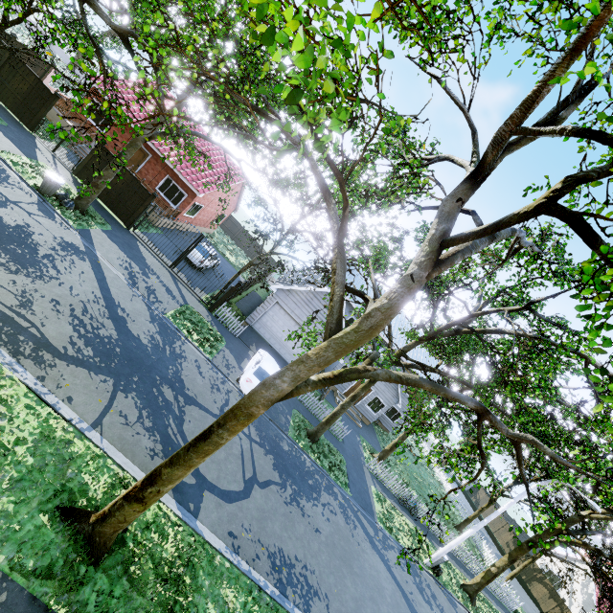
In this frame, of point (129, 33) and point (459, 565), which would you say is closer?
point (129, 33)

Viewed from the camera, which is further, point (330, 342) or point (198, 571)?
point (198, 571)

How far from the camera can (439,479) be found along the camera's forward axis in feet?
114

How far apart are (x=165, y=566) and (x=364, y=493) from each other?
521 inches

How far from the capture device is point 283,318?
2044 centimetres

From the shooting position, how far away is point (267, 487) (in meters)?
11.3

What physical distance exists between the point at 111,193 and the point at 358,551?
21667 mm

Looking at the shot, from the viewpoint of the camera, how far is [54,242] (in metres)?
11.8

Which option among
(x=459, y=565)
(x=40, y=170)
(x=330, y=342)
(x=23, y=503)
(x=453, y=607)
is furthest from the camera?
(x=459, y=565)

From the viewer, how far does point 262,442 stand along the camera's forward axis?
43.2ft

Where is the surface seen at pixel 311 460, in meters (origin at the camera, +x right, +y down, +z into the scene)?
(0.27, 7.74, 15.43)

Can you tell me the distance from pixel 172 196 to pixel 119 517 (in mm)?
21646

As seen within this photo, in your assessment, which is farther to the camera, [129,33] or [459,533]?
[459,533]

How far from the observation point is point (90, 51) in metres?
5.50

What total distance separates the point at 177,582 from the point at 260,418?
25.7 feet

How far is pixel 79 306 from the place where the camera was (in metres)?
10.5

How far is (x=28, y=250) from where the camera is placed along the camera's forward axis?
1042 cm

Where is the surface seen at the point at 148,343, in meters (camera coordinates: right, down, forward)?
(-6.13, 1.44, 11.93)

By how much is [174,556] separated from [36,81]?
22.9 meters

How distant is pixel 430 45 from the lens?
681cm

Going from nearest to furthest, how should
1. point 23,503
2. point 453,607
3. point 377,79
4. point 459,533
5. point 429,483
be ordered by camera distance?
point 377,79, point 23,503, point 453,607, point 459,533, point 429,483

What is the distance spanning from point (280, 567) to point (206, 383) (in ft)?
22.6

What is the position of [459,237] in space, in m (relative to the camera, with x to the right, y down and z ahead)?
(2.42, -1.10, 4.85)
